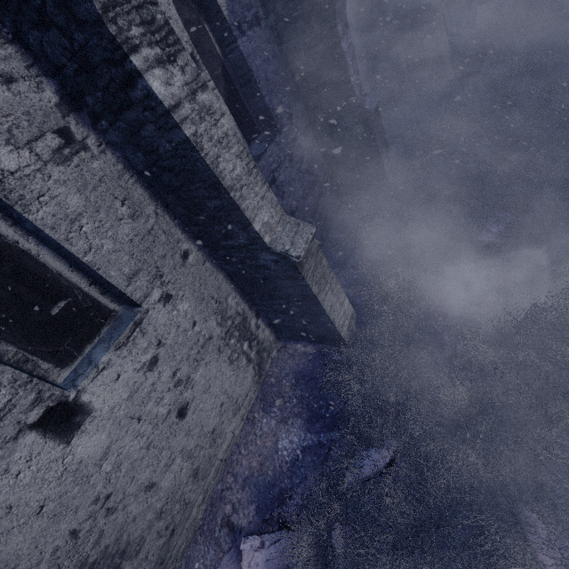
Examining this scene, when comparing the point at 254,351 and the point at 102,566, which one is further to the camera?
the point at 254,351

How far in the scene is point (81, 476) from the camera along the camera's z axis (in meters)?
2.89

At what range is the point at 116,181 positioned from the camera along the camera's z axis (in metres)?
3.16

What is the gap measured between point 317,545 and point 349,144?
703 cm

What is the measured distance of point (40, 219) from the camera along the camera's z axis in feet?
8.60

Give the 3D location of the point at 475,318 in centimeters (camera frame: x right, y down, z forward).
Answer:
(258, 46, 385)

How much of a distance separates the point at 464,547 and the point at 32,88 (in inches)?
227

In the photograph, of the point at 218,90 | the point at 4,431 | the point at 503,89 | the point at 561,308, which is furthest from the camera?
the point at 503,89

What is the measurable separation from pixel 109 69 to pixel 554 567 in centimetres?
550

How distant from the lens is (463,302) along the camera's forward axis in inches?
171

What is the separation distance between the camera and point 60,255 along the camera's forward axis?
3039 millimetres

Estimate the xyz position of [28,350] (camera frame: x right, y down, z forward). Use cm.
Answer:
(-257, 66, 285)

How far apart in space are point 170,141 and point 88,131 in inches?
37.1

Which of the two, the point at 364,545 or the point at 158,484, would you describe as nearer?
the point at 364,545

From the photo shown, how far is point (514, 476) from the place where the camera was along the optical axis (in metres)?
2.74

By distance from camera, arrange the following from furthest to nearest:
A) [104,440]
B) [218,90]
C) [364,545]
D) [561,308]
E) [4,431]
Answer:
[218,90], [561,308], [104,440], [364,545], [4,431]

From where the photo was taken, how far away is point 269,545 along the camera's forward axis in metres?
3.44

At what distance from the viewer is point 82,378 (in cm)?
295

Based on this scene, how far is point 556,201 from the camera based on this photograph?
4.70 m

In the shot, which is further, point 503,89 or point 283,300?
point 503,89

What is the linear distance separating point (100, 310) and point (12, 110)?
2.04 m

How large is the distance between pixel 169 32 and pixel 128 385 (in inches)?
140

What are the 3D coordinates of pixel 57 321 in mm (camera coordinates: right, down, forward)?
(-2428, 394, 3041)
